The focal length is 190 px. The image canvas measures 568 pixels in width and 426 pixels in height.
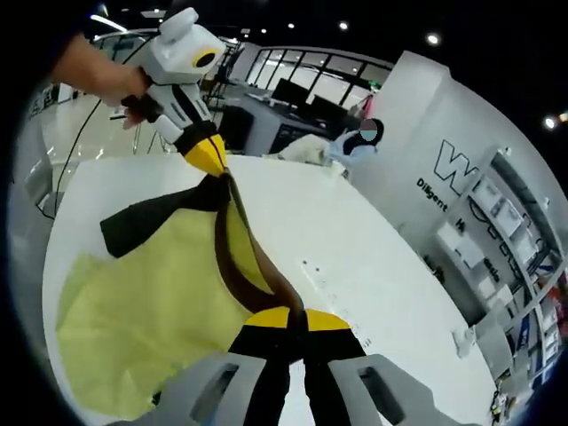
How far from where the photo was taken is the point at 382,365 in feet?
0.155

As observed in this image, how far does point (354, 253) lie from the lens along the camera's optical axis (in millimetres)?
512

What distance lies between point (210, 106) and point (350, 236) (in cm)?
421.3

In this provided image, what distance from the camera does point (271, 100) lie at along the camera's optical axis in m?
2.167

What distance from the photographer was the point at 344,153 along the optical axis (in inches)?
71.39

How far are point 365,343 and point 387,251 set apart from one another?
0.385 metres

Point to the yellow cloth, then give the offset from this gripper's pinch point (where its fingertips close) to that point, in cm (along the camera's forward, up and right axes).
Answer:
(155, 306), offset (5.4, -5.8, -19.7)

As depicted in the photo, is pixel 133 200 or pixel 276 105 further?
pixel 276 105

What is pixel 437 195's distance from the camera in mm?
1822

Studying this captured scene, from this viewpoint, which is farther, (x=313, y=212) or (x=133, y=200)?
(x=313, y=212)

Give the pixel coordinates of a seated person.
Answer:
[355, 142]

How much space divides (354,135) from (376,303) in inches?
74.11

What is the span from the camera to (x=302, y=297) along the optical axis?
0.335 metres

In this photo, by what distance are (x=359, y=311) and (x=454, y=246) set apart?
1.697 metres

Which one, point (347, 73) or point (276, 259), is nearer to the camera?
point (276, 259)

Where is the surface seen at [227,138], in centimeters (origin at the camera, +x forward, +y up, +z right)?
(233.7, 116.5, -93.4)

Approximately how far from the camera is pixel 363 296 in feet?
1.316

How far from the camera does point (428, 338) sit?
36.8 centimetres

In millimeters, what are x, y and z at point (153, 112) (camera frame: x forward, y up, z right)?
(115, 102, -130)
